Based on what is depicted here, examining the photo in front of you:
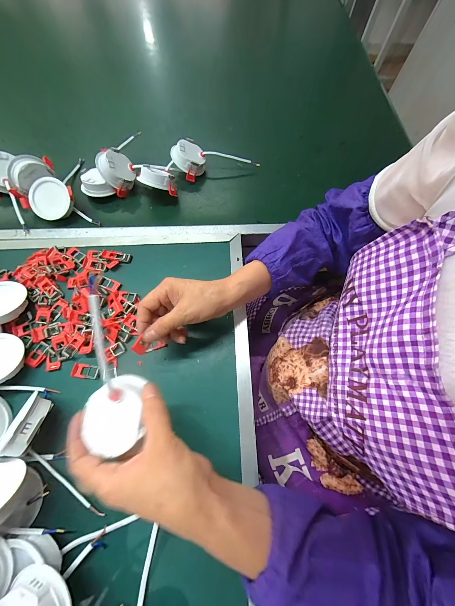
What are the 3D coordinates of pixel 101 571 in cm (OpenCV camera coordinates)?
(-13.5, 28.8, 24.6)

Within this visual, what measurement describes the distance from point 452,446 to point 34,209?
0.621 metres

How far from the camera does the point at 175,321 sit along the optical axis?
0.883 ft

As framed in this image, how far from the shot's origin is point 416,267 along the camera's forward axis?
19.5 cm

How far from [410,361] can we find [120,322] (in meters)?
0.342

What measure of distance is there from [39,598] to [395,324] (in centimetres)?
38.3

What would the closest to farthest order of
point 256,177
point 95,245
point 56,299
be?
point 56,299, point 95,245, point 256,177

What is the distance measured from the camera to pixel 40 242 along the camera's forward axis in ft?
1.316

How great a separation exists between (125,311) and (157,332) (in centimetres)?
10.4

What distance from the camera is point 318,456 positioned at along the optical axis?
1.068 ft

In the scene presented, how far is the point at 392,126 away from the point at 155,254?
877 millimetres

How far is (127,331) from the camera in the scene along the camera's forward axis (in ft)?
1.101

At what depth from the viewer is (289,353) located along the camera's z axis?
35.2cm

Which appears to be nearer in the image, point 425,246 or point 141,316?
point 425,246

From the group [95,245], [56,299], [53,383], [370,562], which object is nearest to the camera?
[370,562]

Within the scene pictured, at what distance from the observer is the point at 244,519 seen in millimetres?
181

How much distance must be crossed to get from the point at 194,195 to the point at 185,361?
330mm

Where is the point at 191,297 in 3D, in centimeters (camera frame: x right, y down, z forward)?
(-4.2, -0.7, 26.9)

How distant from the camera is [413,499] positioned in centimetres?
18.1

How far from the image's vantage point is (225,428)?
29.8 cm

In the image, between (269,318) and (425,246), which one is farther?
(269,318)

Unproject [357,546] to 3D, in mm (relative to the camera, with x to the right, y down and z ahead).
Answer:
(110, 207, 195)

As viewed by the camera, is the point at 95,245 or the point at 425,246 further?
the point at 95,245
